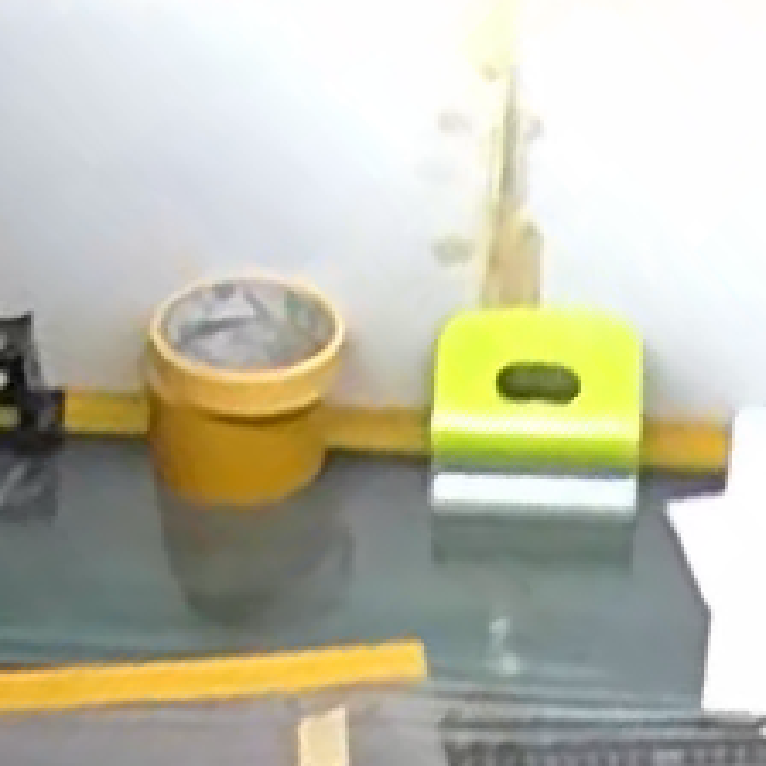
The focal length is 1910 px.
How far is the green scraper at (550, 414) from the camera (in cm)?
90.2
